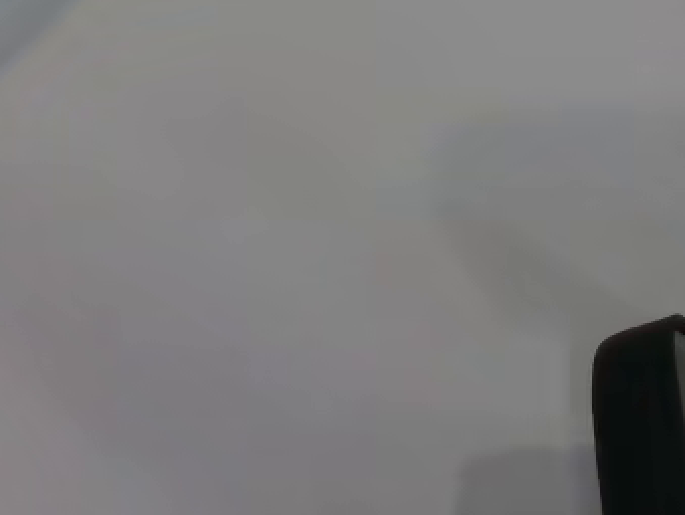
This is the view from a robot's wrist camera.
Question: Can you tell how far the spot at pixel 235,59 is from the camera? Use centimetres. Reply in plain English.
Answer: 32.6 centimetres or so.

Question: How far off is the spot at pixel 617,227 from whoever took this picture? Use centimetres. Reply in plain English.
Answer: About 28.8 centimetres.

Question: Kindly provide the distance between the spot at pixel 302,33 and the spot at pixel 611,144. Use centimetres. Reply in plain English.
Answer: That's roughly 8.8 centimetres.

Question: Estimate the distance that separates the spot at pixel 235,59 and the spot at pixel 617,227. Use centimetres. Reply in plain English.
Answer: approx 11.0 centimetres

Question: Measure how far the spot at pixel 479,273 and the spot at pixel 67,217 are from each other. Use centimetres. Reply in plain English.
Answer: Straight line: 10.4 centimetres.

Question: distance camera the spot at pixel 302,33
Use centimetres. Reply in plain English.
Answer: The camera is 32.7 centimetres from the spot at pixel 302,33.

